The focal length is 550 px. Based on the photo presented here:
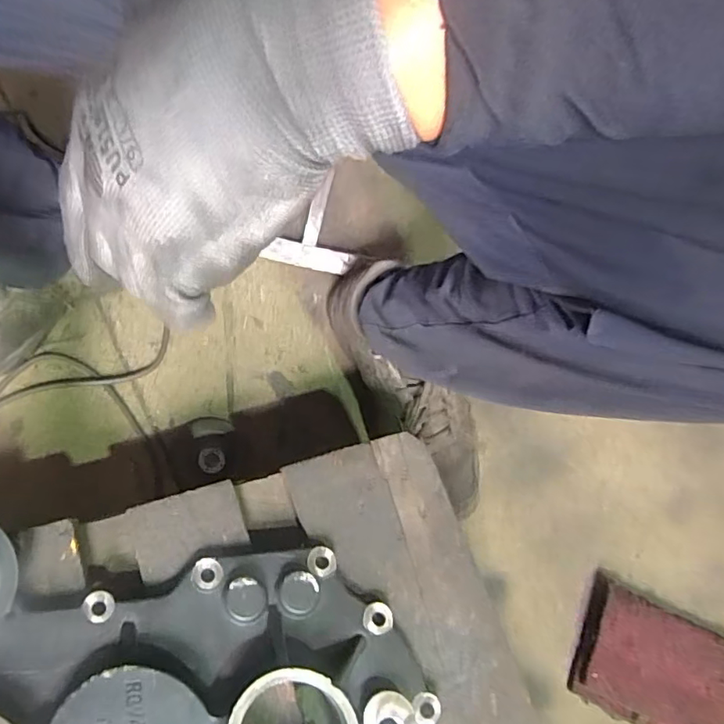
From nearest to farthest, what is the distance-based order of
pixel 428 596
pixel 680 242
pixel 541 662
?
pixel 680 242 → pixel 428 596 → pixel 541 662

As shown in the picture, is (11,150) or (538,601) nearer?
(11,150)

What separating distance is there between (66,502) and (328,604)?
1.004ft

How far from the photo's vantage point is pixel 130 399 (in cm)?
56.7

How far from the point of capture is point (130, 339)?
0.60 metres

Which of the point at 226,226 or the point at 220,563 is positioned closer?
the point at 226,226

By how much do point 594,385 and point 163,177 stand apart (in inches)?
10.54

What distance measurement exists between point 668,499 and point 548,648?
21.8 cm

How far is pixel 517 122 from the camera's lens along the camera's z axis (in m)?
0.18

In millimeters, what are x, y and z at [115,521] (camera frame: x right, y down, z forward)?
(-202, 130, 406)

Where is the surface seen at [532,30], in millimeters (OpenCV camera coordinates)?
(38, -79, 158)

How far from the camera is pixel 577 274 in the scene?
29.8cm

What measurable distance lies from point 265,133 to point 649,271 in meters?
0.17

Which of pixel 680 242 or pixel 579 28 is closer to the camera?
pixel 579 28

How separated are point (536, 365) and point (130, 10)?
0.33 metres

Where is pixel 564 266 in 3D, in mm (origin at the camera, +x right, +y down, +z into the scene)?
(93, -43, 304)

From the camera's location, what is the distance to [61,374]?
563 mm

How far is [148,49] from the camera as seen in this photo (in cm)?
18.3

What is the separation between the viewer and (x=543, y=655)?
0.56 meters

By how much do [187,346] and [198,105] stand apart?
1.528 feet

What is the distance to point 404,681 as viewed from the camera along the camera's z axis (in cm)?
38.0

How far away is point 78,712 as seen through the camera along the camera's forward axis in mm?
298

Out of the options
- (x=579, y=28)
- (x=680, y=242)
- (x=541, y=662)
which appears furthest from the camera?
(x=541, y=662)
